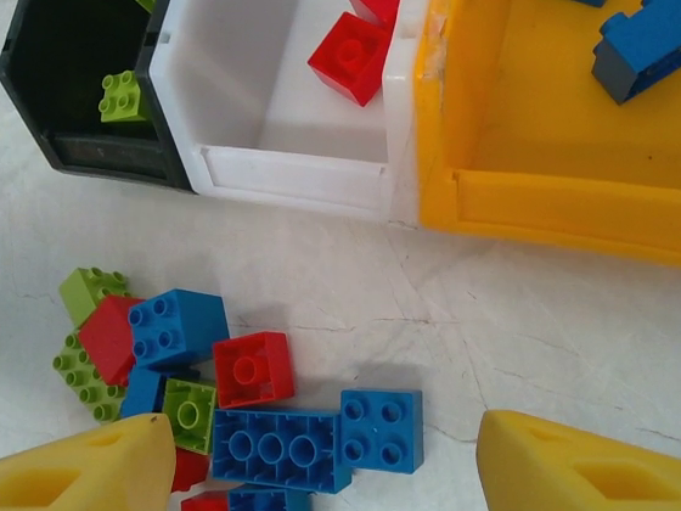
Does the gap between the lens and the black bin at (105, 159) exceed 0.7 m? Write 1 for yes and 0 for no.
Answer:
0
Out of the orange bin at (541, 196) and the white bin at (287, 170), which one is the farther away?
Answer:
That would be the white bin.
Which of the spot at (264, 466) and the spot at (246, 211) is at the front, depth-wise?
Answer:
I'd say the spot at (264, 466).
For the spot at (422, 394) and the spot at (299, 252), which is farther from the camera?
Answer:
The spot at (299, 252), I'd say.
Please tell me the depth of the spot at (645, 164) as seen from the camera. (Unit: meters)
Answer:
0.197 m, roughly.
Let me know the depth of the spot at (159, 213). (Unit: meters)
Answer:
It's 0.295 m away.
